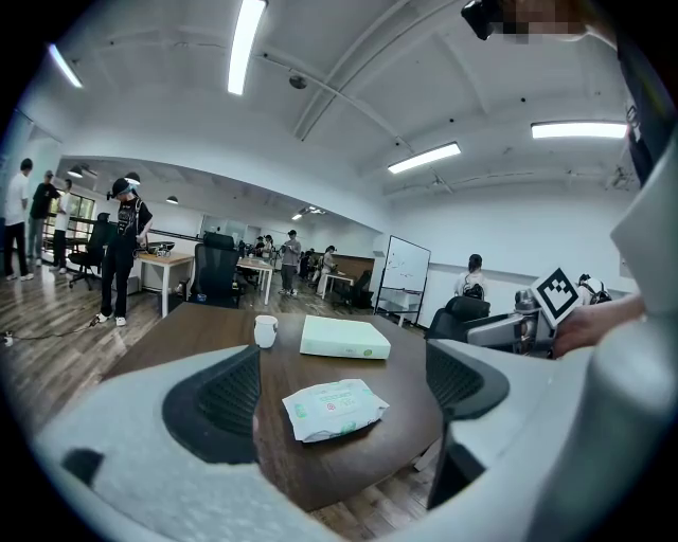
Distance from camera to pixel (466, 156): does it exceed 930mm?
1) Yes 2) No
1) Yes

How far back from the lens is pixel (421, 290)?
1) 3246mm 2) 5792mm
1) 3246mm

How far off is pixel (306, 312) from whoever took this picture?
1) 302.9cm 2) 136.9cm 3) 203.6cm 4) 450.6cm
1) 302.9cm

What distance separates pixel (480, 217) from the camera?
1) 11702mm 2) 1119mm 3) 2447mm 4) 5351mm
3) 2447mm

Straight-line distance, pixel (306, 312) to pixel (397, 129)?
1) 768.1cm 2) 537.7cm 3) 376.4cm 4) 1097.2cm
3) 376.4cm

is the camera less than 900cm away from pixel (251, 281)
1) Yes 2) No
1) Yes

